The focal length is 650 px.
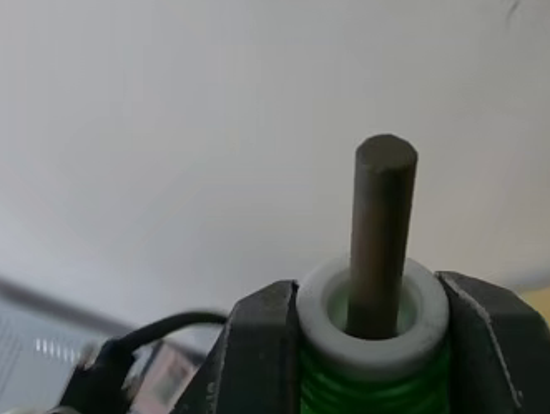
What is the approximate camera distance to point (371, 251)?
0.082 meters

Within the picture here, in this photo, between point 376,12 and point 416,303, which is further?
point 376,12

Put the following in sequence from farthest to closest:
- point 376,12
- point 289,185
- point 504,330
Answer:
point 289,185 → point 376,12 → point 504,330

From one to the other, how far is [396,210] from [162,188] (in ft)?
1.792

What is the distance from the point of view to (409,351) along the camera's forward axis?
0.266 feet

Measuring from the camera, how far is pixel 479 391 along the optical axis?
2.99 inches

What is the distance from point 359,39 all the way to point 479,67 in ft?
0.200

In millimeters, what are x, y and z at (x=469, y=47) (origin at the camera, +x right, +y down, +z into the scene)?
(91, -74, 301)

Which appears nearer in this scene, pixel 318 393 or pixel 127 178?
pixel 318 393

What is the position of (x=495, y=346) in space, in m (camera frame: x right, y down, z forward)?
(0.026, 0.016, 0.075)

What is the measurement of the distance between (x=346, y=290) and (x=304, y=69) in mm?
291

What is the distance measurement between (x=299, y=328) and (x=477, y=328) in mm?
23

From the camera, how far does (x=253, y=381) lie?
7.1 centimetres

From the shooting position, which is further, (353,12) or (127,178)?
(127,178)

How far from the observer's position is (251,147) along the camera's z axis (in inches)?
18.76

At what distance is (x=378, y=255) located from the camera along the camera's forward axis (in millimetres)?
82

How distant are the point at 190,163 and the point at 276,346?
469mm

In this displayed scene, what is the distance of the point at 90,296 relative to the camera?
0.935 m

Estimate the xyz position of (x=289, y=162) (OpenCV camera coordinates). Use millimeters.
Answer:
(11, -32, 478)

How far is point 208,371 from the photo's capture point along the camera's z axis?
0.253 feet

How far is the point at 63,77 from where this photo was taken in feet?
1.565

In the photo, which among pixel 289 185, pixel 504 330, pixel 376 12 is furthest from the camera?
pixel 289 185

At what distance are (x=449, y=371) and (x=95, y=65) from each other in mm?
406
